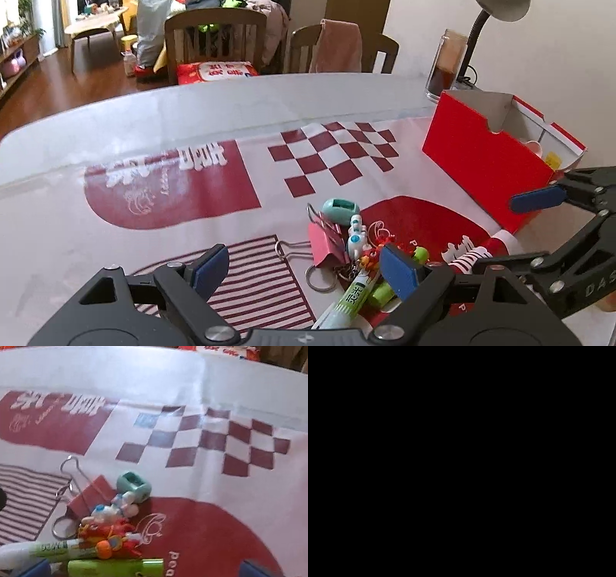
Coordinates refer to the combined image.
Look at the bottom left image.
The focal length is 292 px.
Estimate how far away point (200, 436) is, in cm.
33.9
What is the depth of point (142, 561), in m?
0.233
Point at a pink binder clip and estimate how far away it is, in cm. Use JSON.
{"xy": [86, 496], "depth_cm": 27.3}
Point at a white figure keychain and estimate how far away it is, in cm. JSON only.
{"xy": [112, 508], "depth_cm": 26.2}
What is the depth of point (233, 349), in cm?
96.8
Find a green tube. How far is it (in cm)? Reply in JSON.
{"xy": [115, 569], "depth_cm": 23.0}
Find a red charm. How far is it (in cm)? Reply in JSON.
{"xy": [109, 535], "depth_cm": 23.8}
